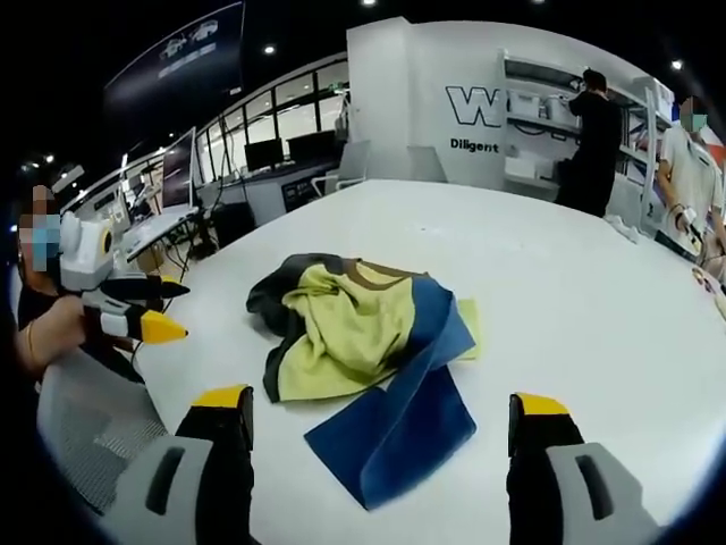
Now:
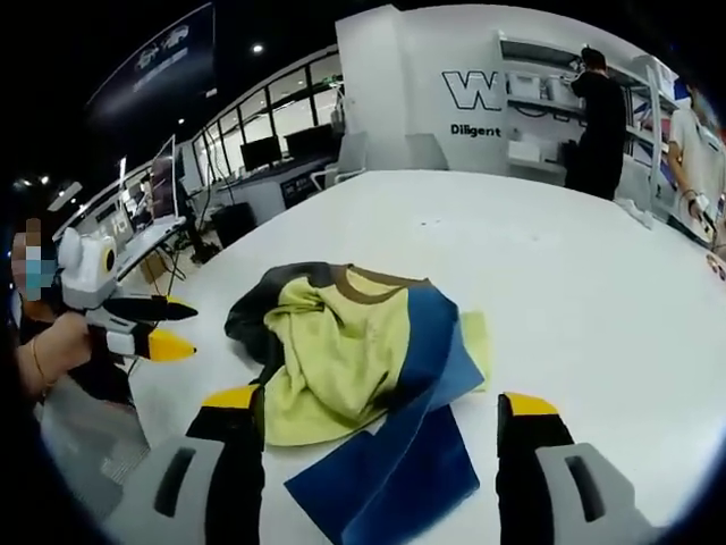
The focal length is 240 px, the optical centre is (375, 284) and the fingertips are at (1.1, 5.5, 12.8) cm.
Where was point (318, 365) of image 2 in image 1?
[336, 333]
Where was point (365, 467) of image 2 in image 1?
[378, 418]
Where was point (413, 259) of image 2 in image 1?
[414, 257]
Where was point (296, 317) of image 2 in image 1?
[313, 298]
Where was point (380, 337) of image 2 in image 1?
[391, 311]
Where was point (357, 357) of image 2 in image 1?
[372, 327]
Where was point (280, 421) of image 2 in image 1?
[303, 378]
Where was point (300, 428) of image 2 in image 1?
[320, 384]
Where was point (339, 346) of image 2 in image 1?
[356, 319]
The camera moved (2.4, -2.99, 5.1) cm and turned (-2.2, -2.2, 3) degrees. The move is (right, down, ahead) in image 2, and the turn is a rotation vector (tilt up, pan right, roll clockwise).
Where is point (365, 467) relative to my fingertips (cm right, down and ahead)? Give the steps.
Match in image 1: (378, 418)
Lens distortion: too large to triangulate
Estimated depth ≈ 13.8 cm
Right of the camera ≈ -0.7 cm
Down from the camera ≈ 13.4 cm
Offset = (right, down, depth) - fingertips = (-0.7, 13.4, 13.8) - (1.1, 5.5, 12.8) = (-1.8, 7.9, 1.0) cm
Between the fingers? no
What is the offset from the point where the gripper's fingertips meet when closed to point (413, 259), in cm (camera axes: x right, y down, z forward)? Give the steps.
Match in image 1: (414, 257)
Lens distortion: small
Without the rotation = (414, 257) rotated by (2.2, 2.2, -3) degrees = (422, 245)
Parallax in y = 245 - 259 = -14 px
Pixels from centre = 245 - 284 = -39 px
Depth = (focal length * move down - pixels from centre * move ahead) / parallax = (240 * (-2.99) - (-39) * 5.1) / (-14) = (-717.6 - (-198.9)) / (-14) = -518.7 / (-14) = 37.1 cm
Right of the camera = (x - centre x) * depth / focal length = (413 - 375) * 37.1 / 240 = 5.9 cm
Down from the camera = (y - centre y) * depth / focal length = (259 - 284) * 37.1 / 240 = -3.9 cm
Offset = (right, down, depth) - fingertips = (5.9, -3.9, 37.1) - (1.1, 5.5, 12.8) = (4.8, -9.4, 24.3) cm
Between the fingers? no
